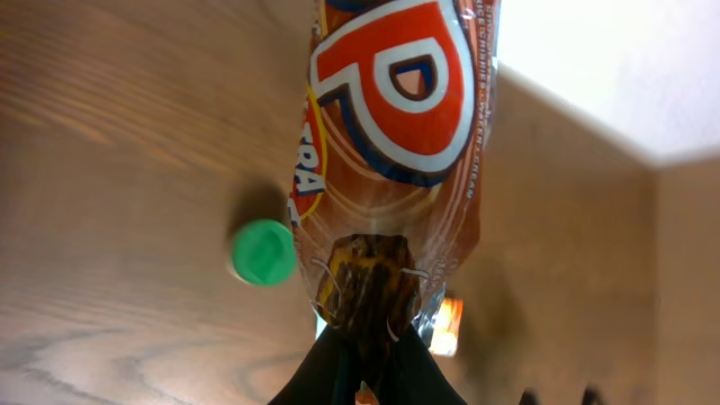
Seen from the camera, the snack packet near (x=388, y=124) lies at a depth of 7.8 cm.
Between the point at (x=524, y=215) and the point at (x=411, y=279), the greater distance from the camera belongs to the point at (x=524, y=215).
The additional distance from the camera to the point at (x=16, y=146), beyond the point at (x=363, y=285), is 27.7 cm.
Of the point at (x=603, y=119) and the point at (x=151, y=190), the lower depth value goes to the point at (x=151, y=190).
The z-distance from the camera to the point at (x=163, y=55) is 42.3 cm.
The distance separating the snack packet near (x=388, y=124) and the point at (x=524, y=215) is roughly 65.4 cm.
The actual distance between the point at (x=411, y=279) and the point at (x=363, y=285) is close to 1.0 cm.
